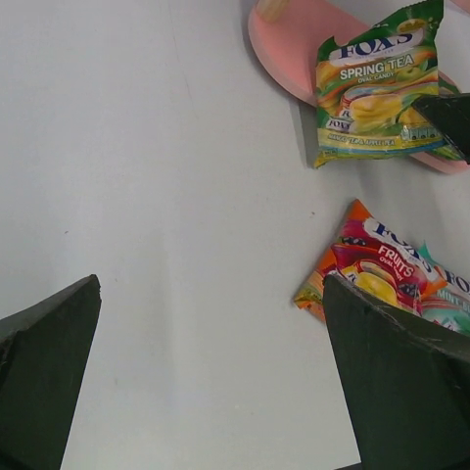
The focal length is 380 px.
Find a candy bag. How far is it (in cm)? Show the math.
Position in the image: (371, 77)
Opposite edges: (378, 23), (378, 158)
Size in pixels = 158 − 23 = 135 px
Physical size ≈ 14.4 cm
Distance from the camera = focal length × physical size / size in pixels = 380 × 14.4 / 135 = 40.5 cm
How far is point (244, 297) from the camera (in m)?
0.355
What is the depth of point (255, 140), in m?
0.420
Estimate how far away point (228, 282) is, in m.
0.353
